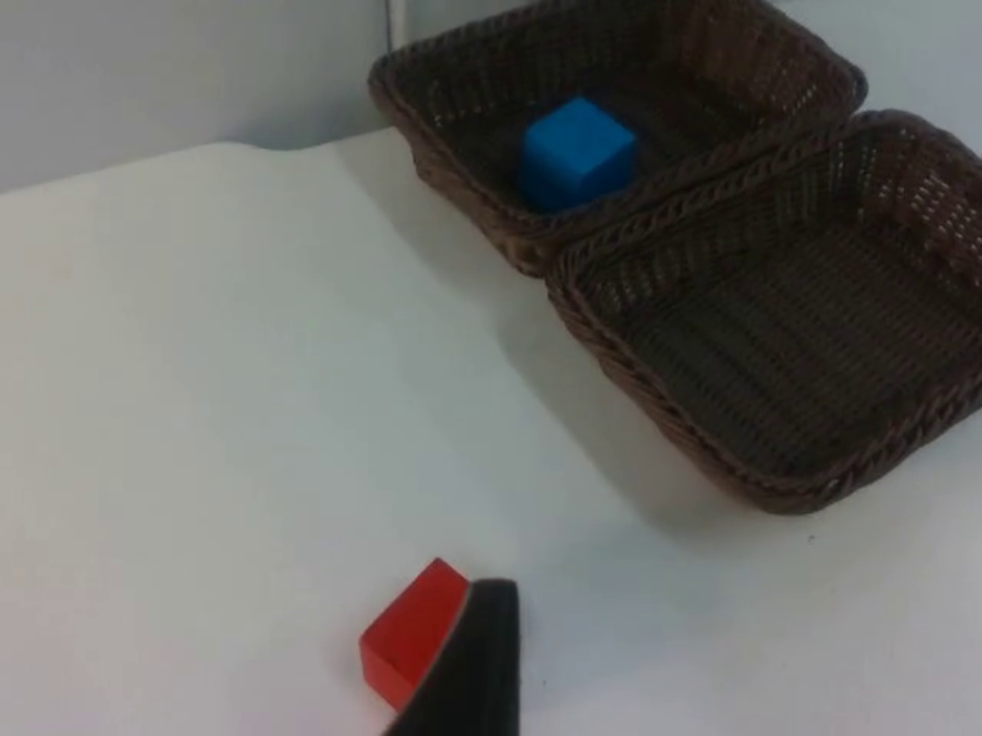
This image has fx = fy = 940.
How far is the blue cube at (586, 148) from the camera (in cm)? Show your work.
Physical span ≈ 7.1 cm
Endpoints: (521, 174), (630, 131)
Span in the image = sqrt((630 - 521)^2 + (174 - 131)^2) = 117 px
Depth = focal length * physical span / span in the image = 940 * 7.1 / 117 = 57.0 cm
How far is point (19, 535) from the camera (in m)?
0.47
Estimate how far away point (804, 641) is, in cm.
44.9
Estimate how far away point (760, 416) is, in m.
0.51
